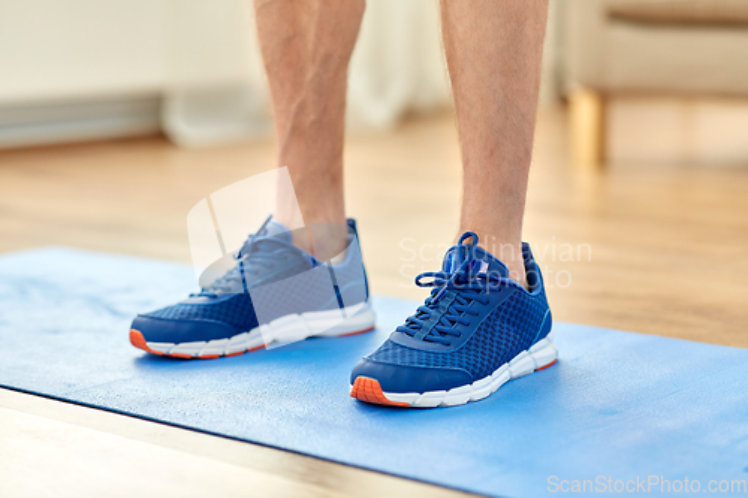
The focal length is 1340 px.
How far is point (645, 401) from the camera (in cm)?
123.4
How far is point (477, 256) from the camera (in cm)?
128.3
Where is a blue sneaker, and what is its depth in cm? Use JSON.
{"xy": [262, 302], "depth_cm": 141.1}
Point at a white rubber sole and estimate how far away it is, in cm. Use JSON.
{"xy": [277, 332], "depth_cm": 142.3}
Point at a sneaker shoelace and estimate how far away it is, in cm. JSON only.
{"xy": [463, 296], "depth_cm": 127.6}
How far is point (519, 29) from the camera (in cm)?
128.4
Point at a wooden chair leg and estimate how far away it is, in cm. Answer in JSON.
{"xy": [587, 127], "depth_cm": 286.4}
